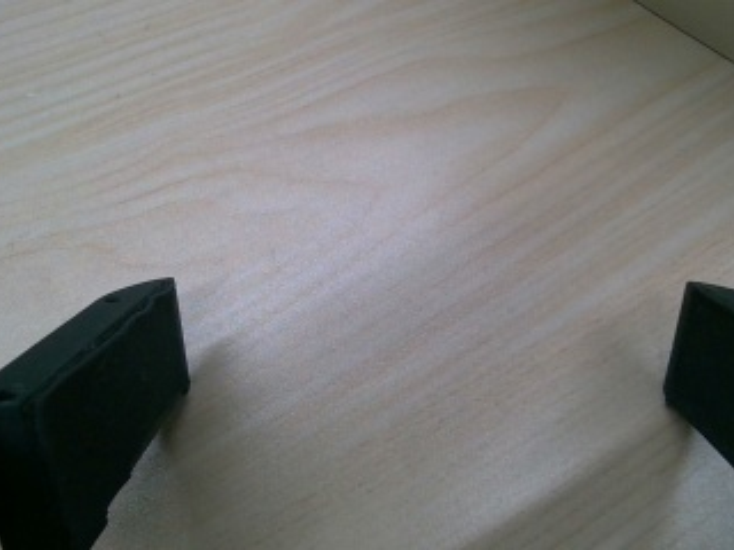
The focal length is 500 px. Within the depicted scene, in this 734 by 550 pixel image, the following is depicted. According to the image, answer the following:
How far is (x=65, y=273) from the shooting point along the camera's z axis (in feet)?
0.358

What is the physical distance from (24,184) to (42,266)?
2.5cm

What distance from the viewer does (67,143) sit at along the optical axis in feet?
0.411

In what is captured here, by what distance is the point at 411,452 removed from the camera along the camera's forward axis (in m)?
0.091

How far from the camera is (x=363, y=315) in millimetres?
103

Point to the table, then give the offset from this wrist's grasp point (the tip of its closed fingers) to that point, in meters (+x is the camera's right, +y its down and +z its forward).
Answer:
(354, 173), offset (-0.016, -0.032, 0.006)

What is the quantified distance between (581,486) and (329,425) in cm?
4.7

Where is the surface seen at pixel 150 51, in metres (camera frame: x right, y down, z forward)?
(-0.060, -0.062, 0.139)

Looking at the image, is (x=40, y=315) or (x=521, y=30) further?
(x=521, y=30)

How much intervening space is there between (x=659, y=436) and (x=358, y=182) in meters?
0.081

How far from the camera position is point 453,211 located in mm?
113

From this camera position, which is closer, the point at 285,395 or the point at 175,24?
the point at 285,395

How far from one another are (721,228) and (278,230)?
0.328ft

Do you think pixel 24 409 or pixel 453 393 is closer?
pixel 24 409

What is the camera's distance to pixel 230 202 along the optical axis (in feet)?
0.380

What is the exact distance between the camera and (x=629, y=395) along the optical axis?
0.094 metres

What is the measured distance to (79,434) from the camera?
62 millimetres

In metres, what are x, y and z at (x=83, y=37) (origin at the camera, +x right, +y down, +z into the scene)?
(-0.080, -0.067, 0.142)
